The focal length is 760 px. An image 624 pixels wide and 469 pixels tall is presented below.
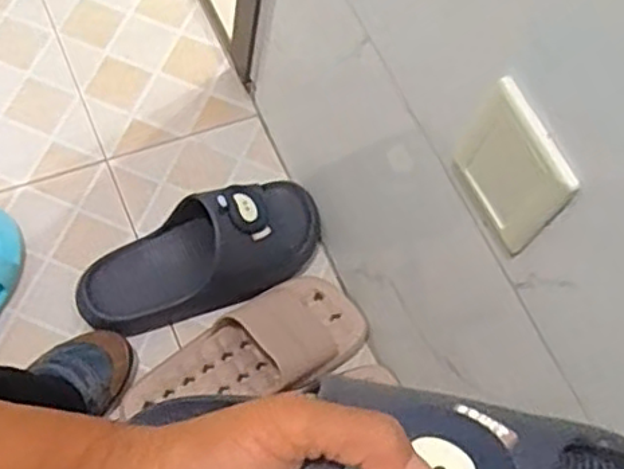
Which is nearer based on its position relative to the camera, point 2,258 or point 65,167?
point 2,258

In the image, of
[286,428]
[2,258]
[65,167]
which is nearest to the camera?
[286,428]

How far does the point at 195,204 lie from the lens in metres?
0.822

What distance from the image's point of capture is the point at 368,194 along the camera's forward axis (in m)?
0.888

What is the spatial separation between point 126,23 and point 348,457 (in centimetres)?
89.1

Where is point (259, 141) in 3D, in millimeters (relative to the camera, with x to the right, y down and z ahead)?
(-68, -112, 955)

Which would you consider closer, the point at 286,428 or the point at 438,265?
the point at 286,428

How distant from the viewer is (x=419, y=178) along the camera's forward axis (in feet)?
2.845

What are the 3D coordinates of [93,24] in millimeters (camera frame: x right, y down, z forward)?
(-293, -276, 1018)

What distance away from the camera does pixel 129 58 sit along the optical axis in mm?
993

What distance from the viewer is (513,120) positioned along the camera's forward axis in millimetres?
519

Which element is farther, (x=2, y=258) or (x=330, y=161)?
(x=330, y=161)

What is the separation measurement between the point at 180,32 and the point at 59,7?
0.550 feet

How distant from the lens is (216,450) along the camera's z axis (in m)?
0.244

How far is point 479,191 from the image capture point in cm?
56.2

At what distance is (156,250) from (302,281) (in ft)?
0.541

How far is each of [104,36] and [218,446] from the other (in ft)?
2.840

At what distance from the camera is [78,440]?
10.12 inches

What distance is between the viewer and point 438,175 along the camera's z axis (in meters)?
0.861

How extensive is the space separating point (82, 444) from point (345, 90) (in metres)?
0.680

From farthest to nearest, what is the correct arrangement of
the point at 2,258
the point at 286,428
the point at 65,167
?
the point at 65,167 → the point at 2,258 → the point at 286,428

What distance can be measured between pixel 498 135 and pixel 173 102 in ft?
1.770

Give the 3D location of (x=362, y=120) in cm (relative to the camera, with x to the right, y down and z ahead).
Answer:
(5.3, -12.6, 89.5)
